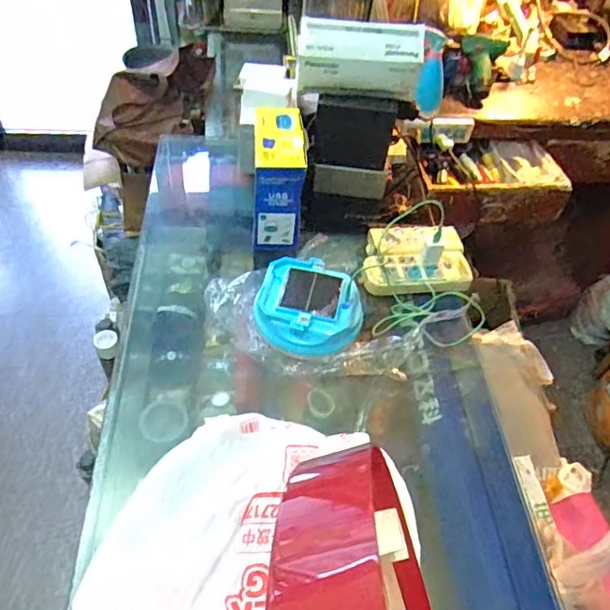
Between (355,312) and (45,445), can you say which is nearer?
(355,312)

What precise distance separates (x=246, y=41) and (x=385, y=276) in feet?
3.947

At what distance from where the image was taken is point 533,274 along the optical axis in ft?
6.637

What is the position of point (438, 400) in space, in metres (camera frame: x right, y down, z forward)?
(0.217, 0.156, 0.864)

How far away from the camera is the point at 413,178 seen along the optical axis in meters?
1.216

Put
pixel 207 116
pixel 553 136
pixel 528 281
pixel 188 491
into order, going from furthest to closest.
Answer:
pixel 528 281 > pixel 553 136 > pixel 207 116 > pixel 188 491

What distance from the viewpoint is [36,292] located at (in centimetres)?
208.2

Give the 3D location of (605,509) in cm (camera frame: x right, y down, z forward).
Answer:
(94.4, 64.2, 167.0)

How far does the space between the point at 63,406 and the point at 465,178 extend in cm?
140.7

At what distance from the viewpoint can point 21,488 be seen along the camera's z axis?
4.837ft

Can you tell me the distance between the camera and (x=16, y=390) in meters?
1.732

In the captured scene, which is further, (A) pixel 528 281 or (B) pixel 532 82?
(A) pixel 528 281

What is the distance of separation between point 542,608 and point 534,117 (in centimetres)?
124.3

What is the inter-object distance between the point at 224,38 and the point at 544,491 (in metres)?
1.614

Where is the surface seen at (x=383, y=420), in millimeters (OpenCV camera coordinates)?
(153, 226, 1039)

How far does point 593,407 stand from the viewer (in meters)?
1.715

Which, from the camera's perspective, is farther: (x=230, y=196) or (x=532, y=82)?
(x=532, y=82)

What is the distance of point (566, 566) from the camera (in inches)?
36.73

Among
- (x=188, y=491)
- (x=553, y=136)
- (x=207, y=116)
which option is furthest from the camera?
(x=553, y=136)

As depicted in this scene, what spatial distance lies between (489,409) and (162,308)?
0.648 meters

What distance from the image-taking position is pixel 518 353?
1.191m

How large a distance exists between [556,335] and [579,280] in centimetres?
23.7

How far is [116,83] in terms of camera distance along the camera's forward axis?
4.663 ft
